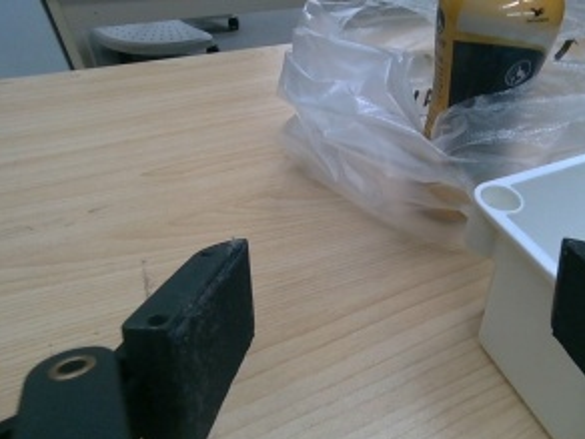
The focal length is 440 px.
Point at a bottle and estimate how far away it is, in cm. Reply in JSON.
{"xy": [495, 35], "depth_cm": 19.2}
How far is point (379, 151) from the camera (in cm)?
19.5
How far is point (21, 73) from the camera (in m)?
1.139
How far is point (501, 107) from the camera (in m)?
0.195
